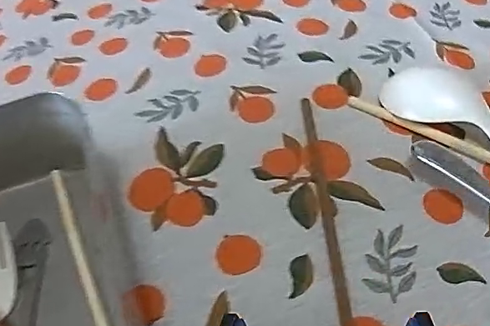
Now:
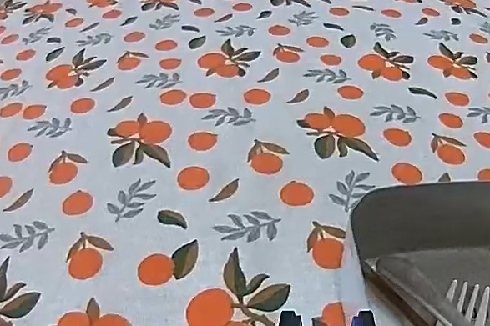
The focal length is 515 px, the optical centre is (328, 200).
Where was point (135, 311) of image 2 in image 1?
out of view
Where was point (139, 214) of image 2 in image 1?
out of view
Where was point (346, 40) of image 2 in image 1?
out of view
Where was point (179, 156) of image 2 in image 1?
out of view
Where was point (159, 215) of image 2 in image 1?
out of view
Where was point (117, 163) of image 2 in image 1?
out of view
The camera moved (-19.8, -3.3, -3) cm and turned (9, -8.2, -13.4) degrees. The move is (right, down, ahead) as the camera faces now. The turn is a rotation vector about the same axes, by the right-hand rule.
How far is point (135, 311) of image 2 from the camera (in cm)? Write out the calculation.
Match in image 1: out of view, so can't triangulate
Depth ≈ 25.0 cm
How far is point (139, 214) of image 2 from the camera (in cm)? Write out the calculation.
Match in image 1: out of view, so can't triangulate
Depth ≈ 29.7 cm
